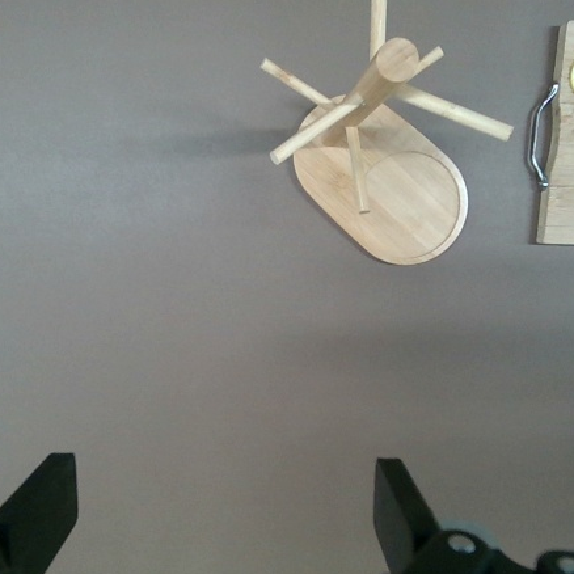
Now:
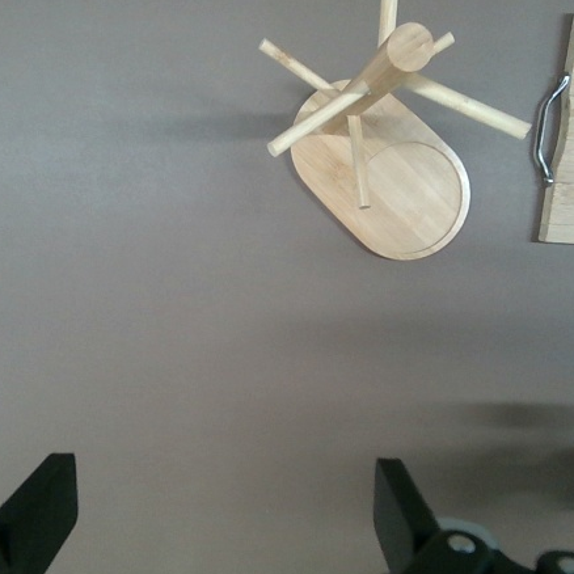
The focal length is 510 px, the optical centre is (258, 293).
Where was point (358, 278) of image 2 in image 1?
[362, 283]
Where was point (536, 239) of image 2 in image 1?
[534, 241]
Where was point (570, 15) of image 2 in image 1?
[556, 27]
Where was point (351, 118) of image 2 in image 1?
[349, 129]
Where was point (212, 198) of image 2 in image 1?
[220, 210]
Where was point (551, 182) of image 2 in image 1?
[545, 186]
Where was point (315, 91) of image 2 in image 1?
[315, 106]
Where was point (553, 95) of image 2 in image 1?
[544, 102]
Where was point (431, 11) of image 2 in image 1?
[422, 27]
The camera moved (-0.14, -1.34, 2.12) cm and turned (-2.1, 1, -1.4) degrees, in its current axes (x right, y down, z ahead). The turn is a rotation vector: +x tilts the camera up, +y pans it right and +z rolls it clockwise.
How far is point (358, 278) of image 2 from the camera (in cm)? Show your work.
Same point in image 1: (362, 283)
Lens distortion: small
With the camera's turn undone = (362, 283) rotated by (2.1, -1, 1.4) degrees = (353, 267)
Shift in y = 267 - 278 = -11 px
Pixels from centre = 267 - 293 = -26 px
Depth = (focal length × move down - pixels from centre × move ahead) / shift = (510 × (-1.34) - (-26) × 2.12) / (-11) = (-683.4 - (-55.12)) / (-11) = -628.28 / (-11) = 57.1 cm
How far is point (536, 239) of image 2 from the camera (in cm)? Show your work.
Same point in image 1: (534, 241)
Lens distortion: small
With the camera's turn undone = (534, 241) rotated by (2.1, -1, 1.4) degrees = (525, 229)
Shift in x = 525 - 536 = -11 px
Pixels from centre = 525 - 258 = 267 px
Depth = (focal length × move right - pixels from centre × move ahead) / shift = (510 × (-0.14) - 267 × 2.12) / (-11) = (-71.4 - 566.04) / (-11) = -637.44 / (-11) = 57.9 cm
